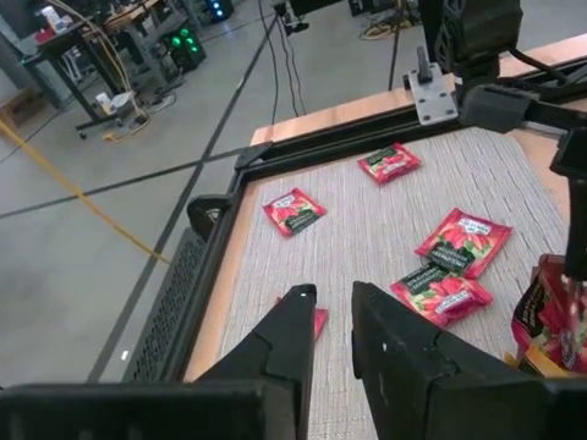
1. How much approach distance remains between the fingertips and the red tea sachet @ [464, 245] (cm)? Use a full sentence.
The along-axis distance from the fingertips to the red tea sachet @ [464, 245] works out to 26.4 cm.
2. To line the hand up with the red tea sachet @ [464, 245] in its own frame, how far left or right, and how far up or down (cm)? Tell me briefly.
You'd move 15.9 cm right and 9.7 cm down.
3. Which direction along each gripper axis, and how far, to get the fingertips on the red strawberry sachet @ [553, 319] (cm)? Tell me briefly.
Move 16.5 cm right, 9.5 cm down and 13.0 cm forward.
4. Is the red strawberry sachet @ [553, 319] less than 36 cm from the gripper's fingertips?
yes
